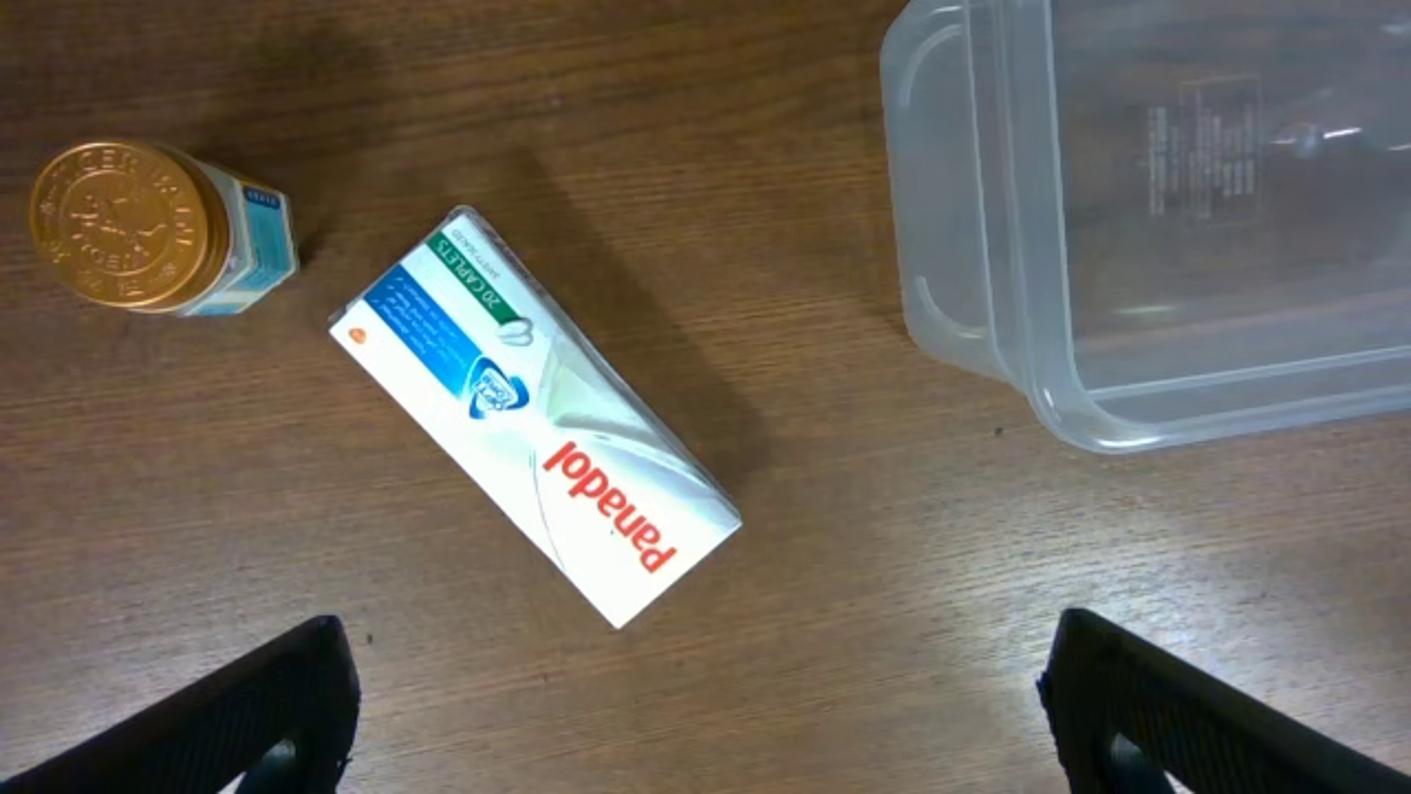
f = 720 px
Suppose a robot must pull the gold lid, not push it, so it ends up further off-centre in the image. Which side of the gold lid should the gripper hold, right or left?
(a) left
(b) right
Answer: (a) left
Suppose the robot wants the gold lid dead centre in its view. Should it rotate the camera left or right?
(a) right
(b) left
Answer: (b) left
